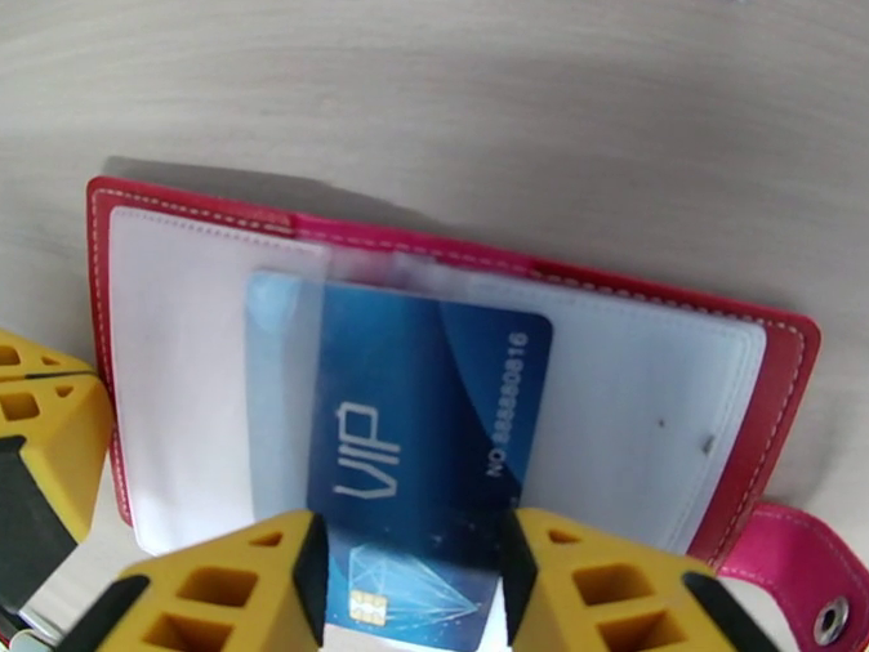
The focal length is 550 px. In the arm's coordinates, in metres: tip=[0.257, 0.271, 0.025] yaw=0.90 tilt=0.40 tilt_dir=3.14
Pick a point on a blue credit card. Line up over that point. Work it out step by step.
Blue credit card: at (428, 387)
Going straight down, the gripper lands at: (442, 520)
Gap right in the image ≈ -0.003 m
Gap up in the image ≈ 0.028 m
Image right, in the arm's axes = (cos(yaw), sin(yaw)) = (cos(0.90), sin(0.90)) = (0.622, 0.783)
Image up, in the arm's axes = (-sin(yaw), cos(yaw)) = (-0.783, 0.622)
Move = gap right * image right + gap up * image up = -0.003 * (0.622, 0.783) + 0.028 * (-0.783, 0.622) = (-0.024, 0.015) m
New position = tip + move = (0.257, 0.271) + (-0.024, 0.015) = (0.233, 0.286) m
Distance to move = sqrt((-0.024)^2 + 0.015^2) = 0.028 m
Lined up to begin with (within 0.02 m)? 0.028 >= 0.02, so no
